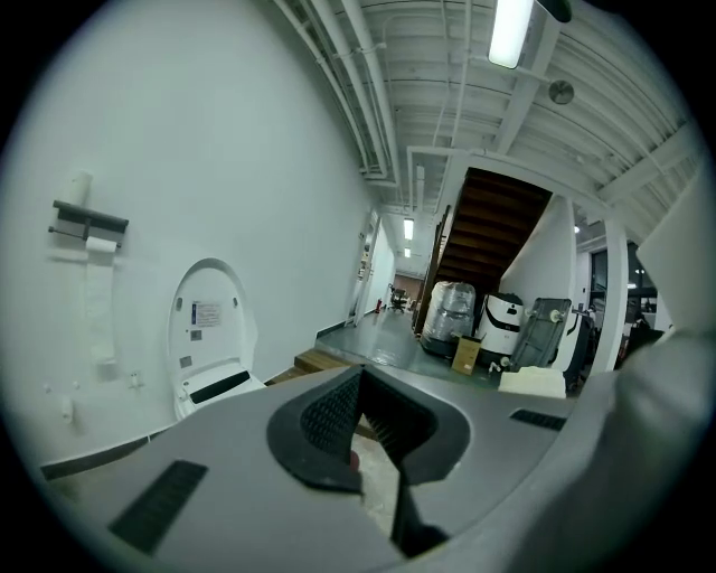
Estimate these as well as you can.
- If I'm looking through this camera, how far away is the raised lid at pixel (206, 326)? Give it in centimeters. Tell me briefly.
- 54.4 cm or so.
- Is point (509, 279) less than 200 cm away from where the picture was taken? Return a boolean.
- false
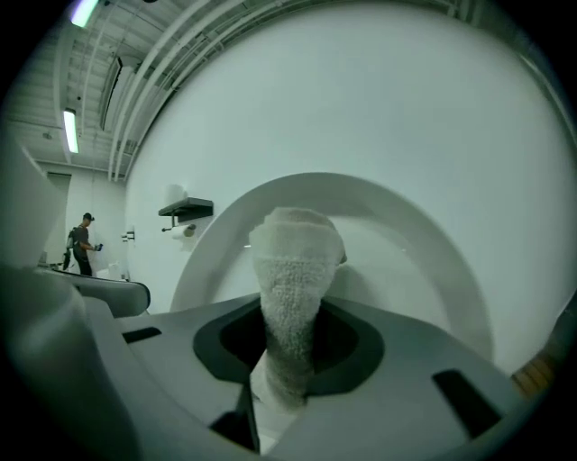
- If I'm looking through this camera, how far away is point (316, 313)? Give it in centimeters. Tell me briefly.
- 6.9 cm or so.
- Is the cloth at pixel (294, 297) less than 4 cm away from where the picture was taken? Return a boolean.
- false
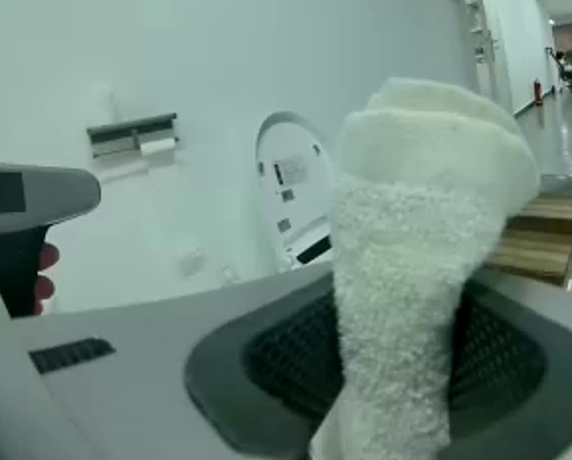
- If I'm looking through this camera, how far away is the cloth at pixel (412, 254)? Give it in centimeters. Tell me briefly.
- 6.9 cm or so.
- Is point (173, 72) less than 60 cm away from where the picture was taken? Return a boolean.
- false
